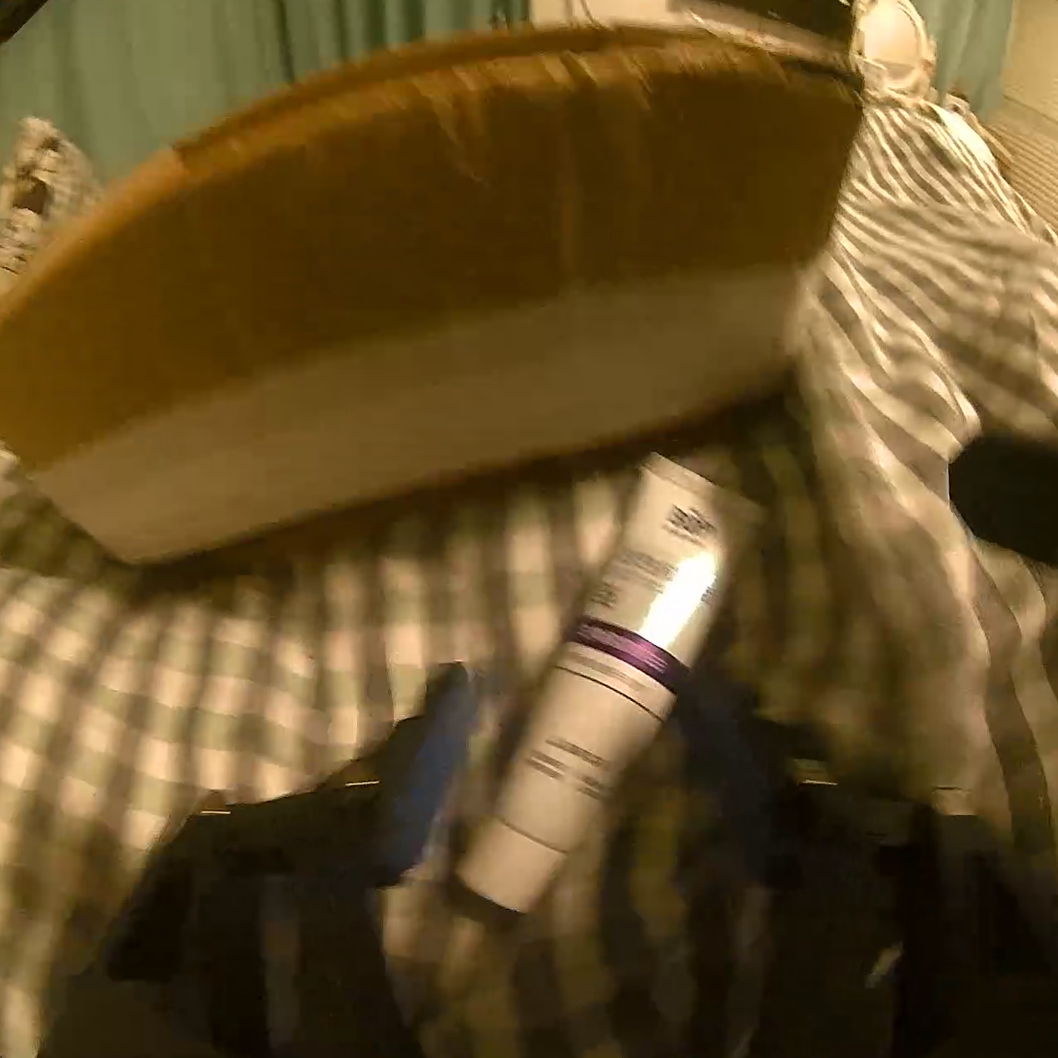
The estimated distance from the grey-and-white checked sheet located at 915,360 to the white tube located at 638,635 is 5.0 inches.
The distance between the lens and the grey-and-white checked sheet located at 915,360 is 5.2 inches.
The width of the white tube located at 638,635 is 1.0 inches.
